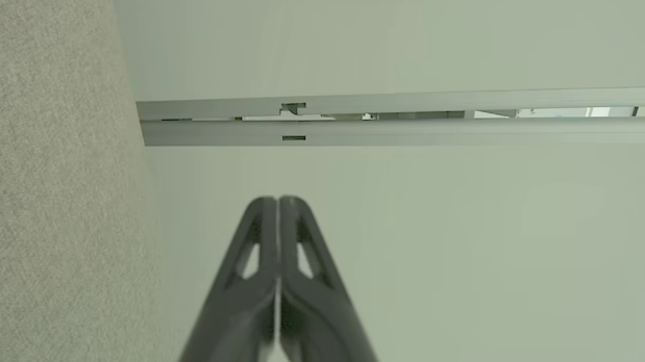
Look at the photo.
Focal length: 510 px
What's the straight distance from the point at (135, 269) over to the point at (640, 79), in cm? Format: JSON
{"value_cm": 72.4}
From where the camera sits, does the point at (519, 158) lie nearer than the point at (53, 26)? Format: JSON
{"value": false}
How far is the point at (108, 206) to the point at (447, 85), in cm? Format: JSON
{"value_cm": 53.4}
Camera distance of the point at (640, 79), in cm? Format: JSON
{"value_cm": 74.9}
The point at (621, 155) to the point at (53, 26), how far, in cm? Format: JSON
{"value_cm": 81.0}
